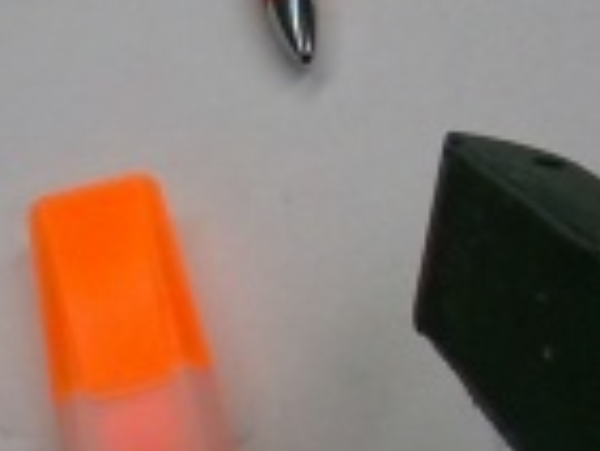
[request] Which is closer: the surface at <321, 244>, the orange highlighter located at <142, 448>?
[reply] the orange highlighter located at <142, 448>
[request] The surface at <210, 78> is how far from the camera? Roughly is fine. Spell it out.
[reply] nineteen centimetres
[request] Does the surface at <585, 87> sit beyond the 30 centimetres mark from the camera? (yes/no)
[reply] no
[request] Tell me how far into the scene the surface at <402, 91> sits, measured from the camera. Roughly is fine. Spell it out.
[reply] eighteen centimetres
